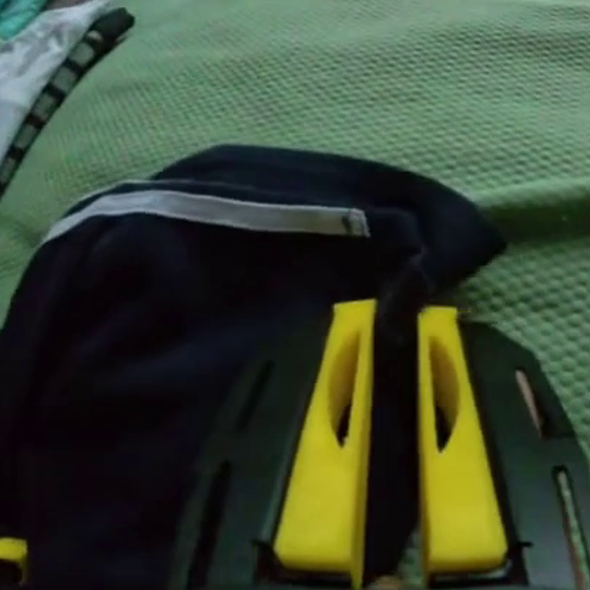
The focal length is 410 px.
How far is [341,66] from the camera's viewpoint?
10.49 inches

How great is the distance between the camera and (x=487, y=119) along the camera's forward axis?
21.3 cm

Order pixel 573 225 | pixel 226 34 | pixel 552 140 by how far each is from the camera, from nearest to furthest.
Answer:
1. pixel 573 225
2. pixel 552 140
3. pixel 226 34

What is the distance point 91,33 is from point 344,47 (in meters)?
0.293

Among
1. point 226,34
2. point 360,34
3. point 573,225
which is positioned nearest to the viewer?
point 573,225

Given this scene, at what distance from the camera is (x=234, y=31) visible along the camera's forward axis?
331 millimetres

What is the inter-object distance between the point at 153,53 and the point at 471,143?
12.42 inches

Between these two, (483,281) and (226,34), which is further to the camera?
(226,34)

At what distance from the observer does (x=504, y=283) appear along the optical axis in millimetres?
168

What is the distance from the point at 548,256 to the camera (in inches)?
6.51

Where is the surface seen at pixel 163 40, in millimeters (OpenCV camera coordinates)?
(-142, -248, 366)

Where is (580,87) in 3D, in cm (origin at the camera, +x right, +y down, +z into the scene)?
(17.7, -14.3, 20.6)

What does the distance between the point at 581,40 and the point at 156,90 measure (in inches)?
13.13

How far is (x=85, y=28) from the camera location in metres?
0.365

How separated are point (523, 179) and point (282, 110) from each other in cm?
16.0

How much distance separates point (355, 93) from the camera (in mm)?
252

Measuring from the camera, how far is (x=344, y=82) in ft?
0.848

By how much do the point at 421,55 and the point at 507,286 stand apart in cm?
18.5

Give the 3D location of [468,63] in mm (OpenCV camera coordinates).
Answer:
(109, -160, 238)

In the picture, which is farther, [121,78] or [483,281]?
[121,78]

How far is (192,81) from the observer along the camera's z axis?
309 millimetres

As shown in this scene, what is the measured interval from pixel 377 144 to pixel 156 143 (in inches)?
6.33

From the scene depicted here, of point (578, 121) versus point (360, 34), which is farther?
point (360, 34)
